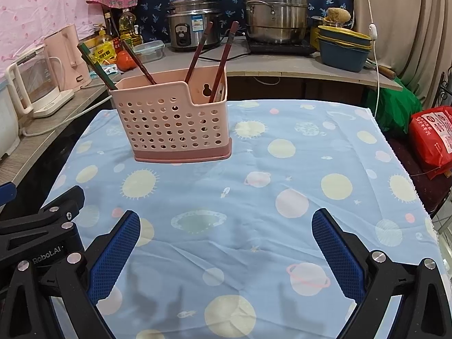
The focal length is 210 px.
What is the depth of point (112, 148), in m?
0.417
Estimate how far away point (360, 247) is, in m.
0.066
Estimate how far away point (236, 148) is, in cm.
38.3
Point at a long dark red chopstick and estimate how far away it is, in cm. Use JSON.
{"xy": [203, 43], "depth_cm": 29.8}
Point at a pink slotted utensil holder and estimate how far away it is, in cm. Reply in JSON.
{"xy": [170, 123], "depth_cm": 32.0}
